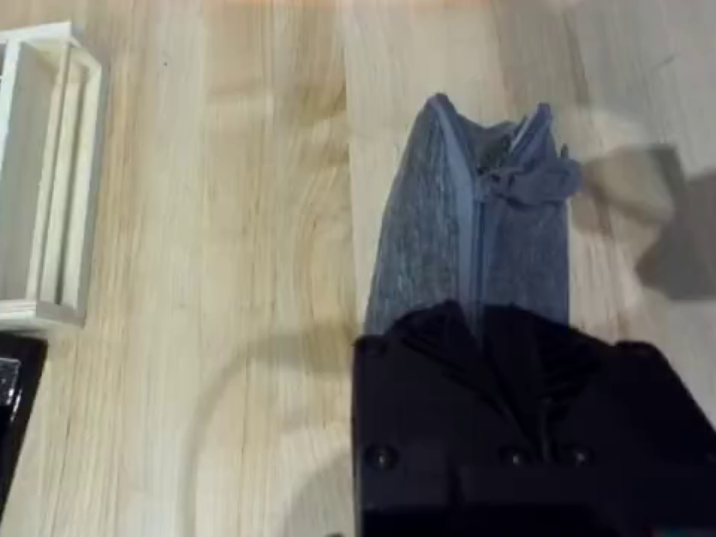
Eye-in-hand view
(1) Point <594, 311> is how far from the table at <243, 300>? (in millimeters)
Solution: Somewhere around 187 mm.
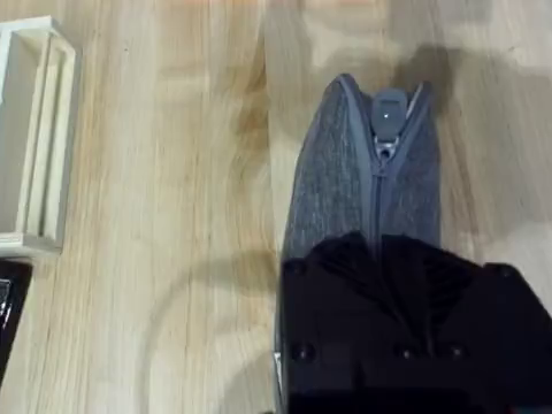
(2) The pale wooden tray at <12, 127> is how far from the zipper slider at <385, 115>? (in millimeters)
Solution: Somewhere around 279 mm.
